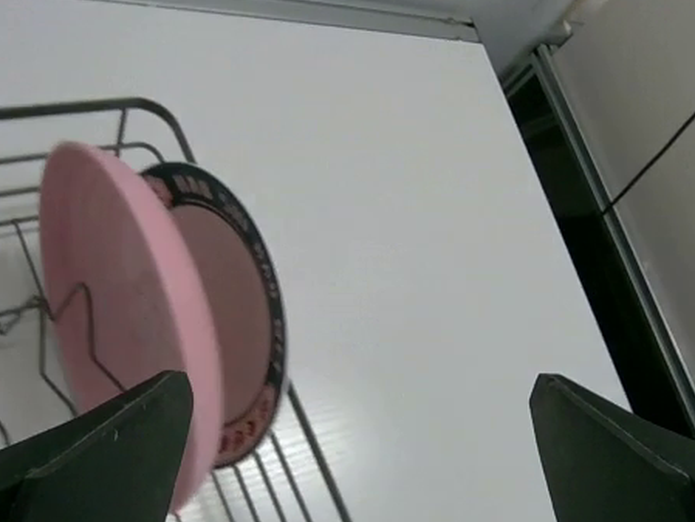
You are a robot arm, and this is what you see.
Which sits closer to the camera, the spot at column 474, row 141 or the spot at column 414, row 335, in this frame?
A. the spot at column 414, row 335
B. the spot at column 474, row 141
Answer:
A
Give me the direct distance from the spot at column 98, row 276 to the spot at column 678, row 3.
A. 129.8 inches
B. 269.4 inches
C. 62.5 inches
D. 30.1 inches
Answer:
D
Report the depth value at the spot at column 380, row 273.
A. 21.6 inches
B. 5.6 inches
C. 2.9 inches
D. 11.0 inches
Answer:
A
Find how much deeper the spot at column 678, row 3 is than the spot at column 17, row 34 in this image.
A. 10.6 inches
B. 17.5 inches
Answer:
A
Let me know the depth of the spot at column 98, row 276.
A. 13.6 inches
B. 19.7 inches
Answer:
A
